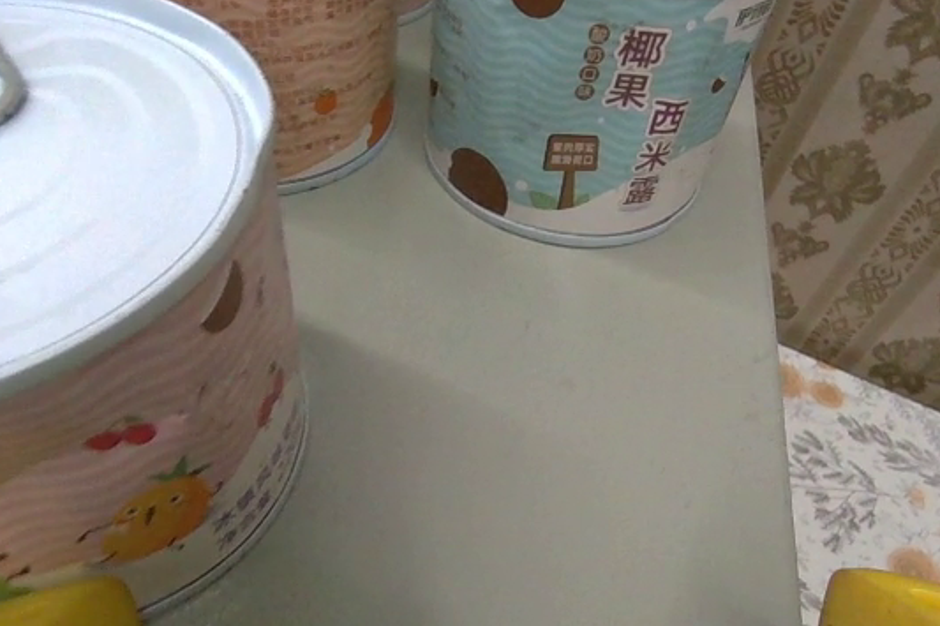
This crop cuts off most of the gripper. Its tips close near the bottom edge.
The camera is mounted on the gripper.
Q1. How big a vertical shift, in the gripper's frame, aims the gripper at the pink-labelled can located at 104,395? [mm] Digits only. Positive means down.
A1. -39

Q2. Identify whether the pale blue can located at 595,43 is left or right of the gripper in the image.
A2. right

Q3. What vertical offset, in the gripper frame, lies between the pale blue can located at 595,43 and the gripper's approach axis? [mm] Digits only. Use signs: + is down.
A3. -69

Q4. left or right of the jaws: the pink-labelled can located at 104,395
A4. left

